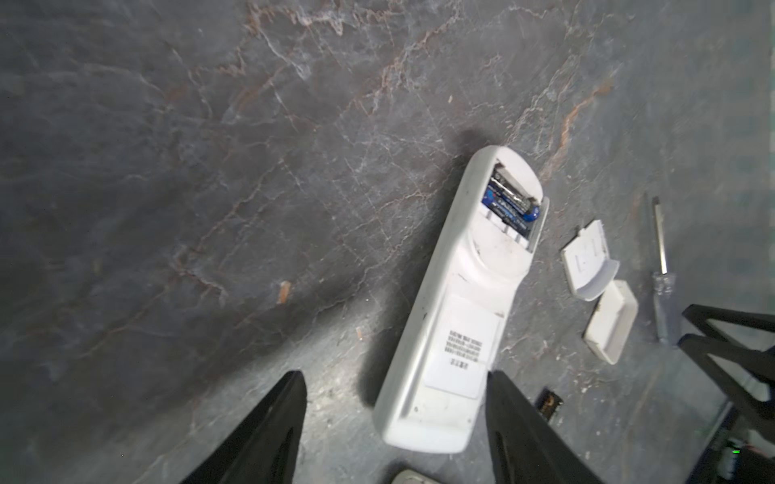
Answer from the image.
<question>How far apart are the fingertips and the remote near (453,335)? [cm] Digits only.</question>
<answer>4.9</answer>
